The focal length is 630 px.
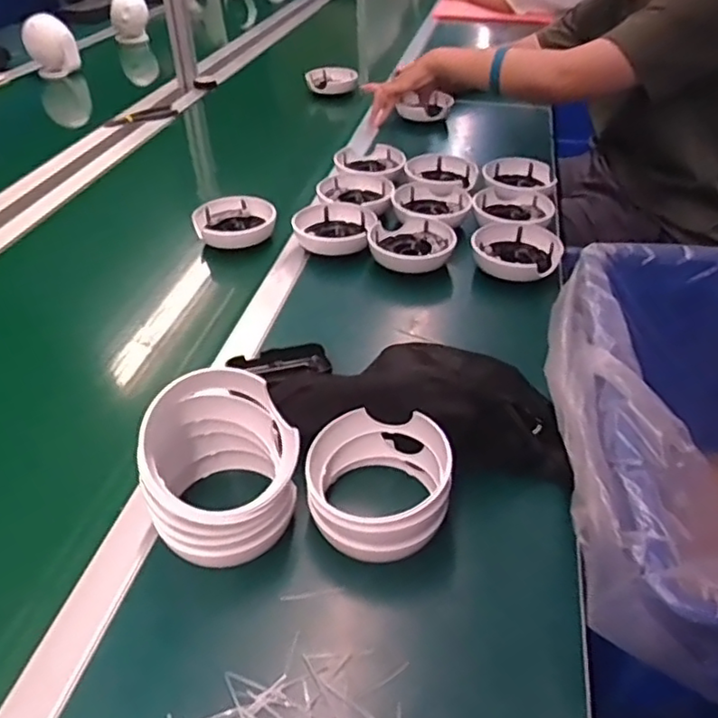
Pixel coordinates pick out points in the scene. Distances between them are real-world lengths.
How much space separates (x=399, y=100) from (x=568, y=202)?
1.441 ft

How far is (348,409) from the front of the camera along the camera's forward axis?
56.2 cm

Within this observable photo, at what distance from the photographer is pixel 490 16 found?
2208 millimetres

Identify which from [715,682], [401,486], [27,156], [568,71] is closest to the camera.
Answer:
[715,682]

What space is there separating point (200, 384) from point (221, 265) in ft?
1.501

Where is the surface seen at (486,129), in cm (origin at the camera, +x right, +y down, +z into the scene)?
(26.2, -47.2, 129.8)

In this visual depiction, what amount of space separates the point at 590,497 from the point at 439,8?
223.7cm

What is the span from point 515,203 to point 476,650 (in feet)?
2.342

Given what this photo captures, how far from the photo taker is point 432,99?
1382mm

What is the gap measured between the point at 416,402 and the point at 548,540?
163 millimetres

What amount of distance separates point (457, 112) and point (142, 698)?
1.212 meters

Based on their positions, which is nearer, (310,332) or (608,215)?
(310,332)

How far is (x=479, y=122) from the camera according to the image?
1.293m

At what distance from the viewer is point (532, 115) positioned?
4.079 ft

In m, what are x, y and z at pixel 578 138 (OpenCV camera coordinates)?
(0.591, -0.593, 1.697)

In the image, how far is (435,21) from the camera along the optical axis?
87.24 inches

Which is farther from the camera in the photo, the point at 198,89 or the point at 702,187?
the point at 198,89

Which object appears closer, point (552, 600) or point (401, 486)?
point (552, 600)

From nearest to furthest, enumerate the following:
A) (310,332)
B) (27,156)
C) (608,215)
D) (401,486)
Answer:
(401,486) → (310,332) → (608,215) → (27,156)

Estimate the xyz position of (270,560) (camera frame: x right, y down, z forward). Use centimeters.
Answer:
(-7.3, 16.6, 51.9)

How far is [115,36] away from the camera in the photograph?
1951 mm

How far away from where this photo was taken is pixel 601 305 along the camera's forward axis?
1.912ft

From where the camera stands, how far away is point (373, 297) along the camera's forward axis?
873 millimetres
